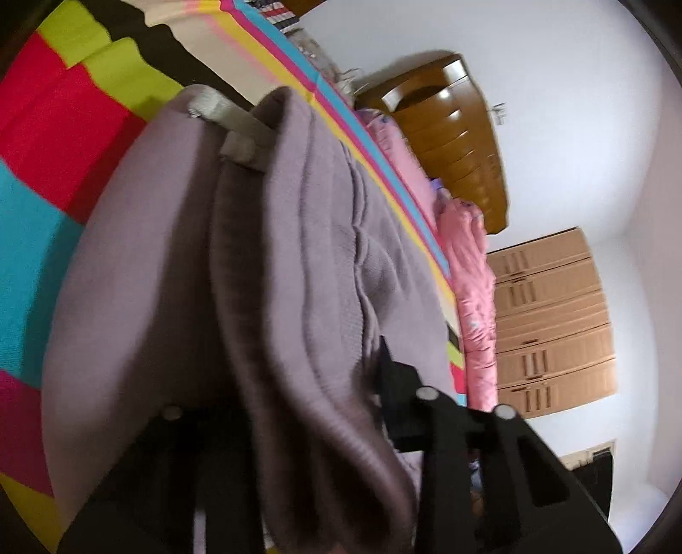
<question>Give me the range from the camera to the light wardrobe @ 550,324. In m, please.</question>
<answer>1.88 m</answer>
<question>Which is closer to where the photo was taken from, the surface at 222,218 or the brown dresser @ 460,141?</question>
<answer>the surface at 222,218</answer>
<question>Please tell me the depth of the surface at 428,107 as seen from the camera. In m, please.</question>
<answer>1.19 m</answer>
<question>Order the lilac pants @ 149,277 and the surface at 540,327 by distance to the camera: which is closest?</question>
<answer>the lilac pants @ 149,277</answer>
<question>What's the depth of the surface at 490,214 in this frame? In m, please.</question>
<answer>1.98 m</answer>
<question>is the surface at 525,386 more distant from the lens than the surface at 405,200
Write 1 for yes and 0 for no.</question>
<answer>1</answer>
<question>Camera-to-surface at 515,232 range? In m, please.</question>
<answer>2.25 m</answer>
